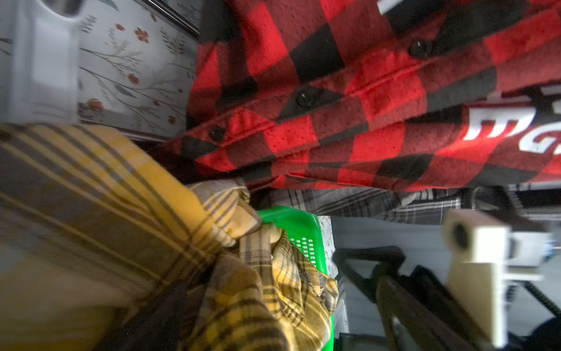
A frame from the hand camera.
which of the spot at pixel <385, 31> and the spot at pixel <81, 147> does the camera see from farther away The spot at pixel <385, 31>
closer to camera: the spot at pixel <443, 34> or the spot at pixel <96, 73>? The spot at pixel <443, 34>
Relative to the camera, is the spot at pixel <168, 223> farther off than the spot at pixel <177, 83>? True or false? False
